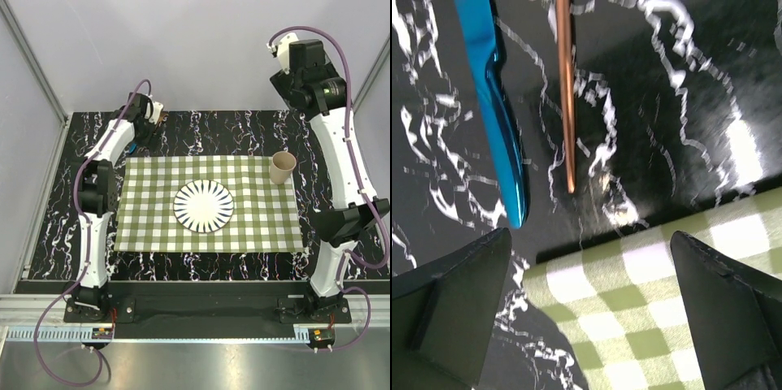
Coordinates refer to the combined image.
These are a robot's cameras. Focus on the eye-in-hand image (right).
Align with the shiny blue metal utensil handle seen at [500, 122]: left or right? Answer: left
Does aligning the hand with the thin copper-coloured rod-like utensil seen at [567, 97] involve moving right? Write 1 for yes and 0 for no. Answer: 0
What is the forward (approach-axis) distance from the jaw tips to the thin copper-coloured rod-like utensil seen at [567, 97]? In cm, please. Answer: 7.6
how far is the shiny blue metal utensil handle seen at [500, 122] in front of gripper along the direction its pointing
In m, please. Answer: 0.074
